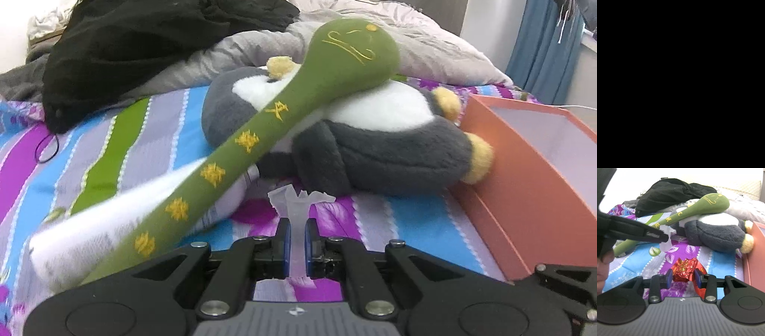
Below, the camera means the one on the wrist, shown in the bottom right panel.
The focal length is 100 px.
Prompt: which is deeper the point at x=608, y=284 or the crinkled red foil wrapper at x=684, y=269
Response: My answer is the point at x=608, y=284.

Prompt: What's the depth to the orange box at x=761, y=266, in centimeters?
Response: 13.2 cm from the camera.

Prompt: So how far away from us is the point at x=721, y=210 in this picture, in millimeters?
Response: 263 mm or so.

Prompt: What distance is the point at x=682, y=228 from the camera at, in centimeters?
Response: About 31.5 cm from the camera.

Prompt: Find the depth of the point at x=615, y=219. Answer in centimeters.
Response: Around 7.7 cm.

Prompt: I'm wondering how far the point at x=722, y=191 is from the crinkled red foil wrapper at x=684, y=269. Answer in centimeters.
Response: Somewhere around 98.1 cm.

